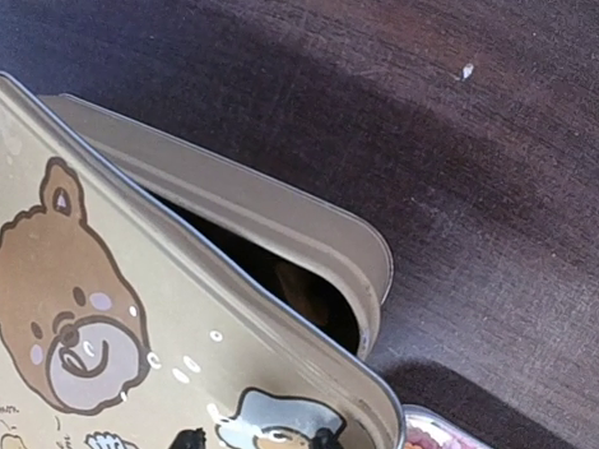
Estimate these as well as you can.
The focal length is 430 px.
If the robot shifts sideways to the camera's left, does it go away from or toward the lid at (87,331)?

toward

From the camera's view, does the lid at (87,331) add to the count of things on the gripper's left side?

yes

